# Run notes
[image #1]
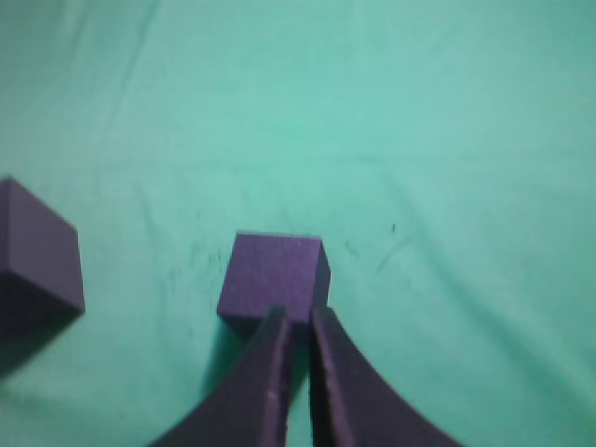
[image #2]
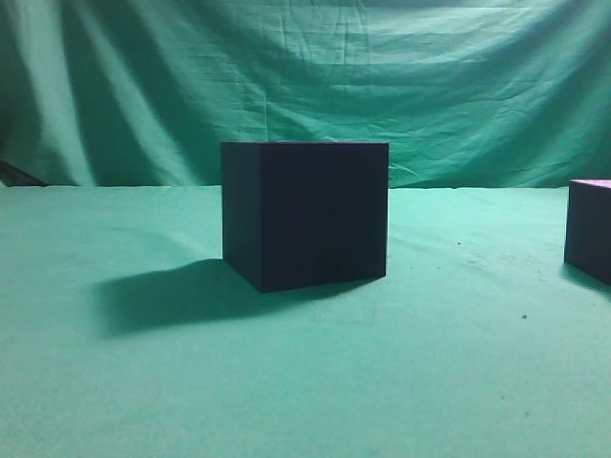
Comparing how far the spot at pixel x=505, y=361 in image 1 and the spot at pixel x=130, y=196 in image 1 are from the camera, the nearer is the spot at pixel x=505, y=361 in image 1.
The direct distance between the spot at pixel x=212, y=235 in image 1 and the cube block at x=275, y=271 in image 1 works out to 10.6 centimeters.
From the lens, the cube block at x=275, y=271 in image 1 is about 27.8 centimeters away.
